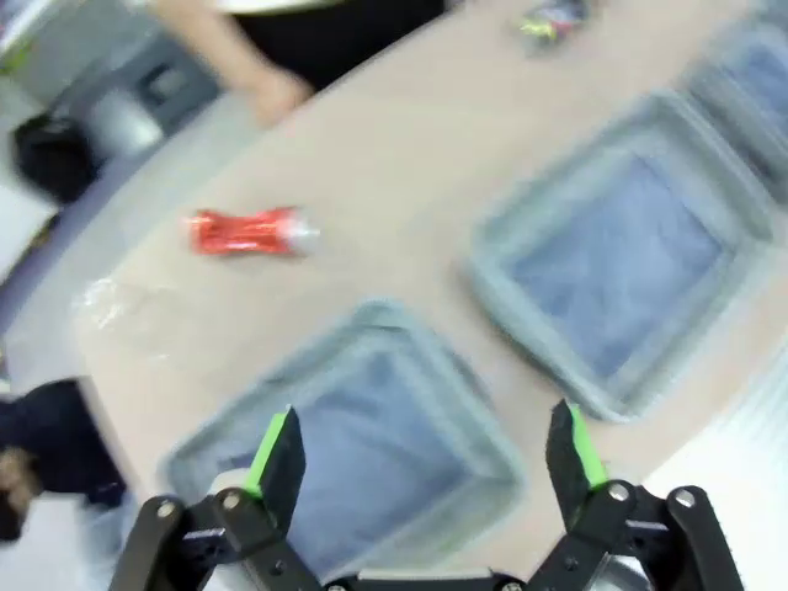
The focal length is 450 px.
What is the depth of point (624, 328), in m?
0.406
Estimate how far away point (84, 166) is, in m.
1.582
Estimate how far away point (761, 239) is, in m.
0.352
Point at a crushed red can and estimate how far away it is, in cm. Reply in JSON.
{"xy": [280, 230], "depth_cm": 43.9}
